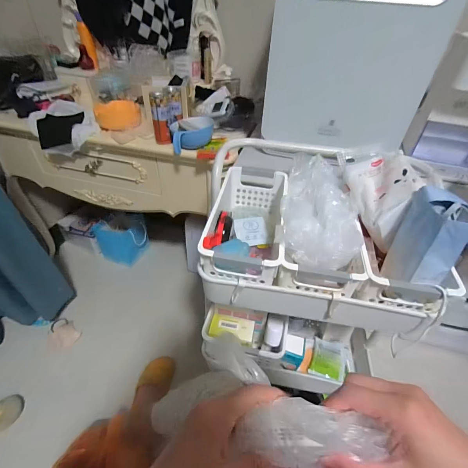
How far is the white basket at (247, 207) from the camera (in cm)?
54.5
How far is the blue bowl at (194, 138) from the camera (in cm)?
78.4
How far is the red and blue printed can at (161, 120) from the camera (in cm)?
78.9
